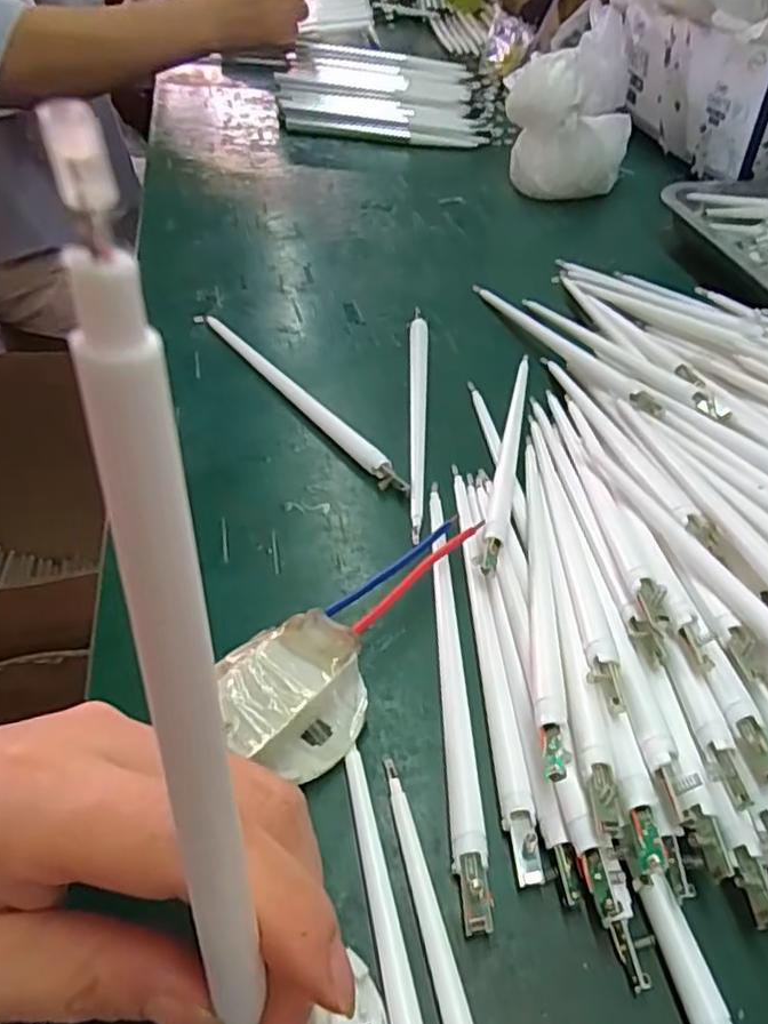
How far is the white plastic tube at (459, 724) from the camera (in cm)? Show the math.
Opposite edges: (440, 559), (479, 934)
Real size: about 15.1 cm
Size in pixels = sqrt((479 - 440)^2 + (934 - 559)^2) = 377 px
Focal length: about 700 px
Depth = focal length * real size / size in pixels = 700 * 15.1 / 377 = 28.0 cm
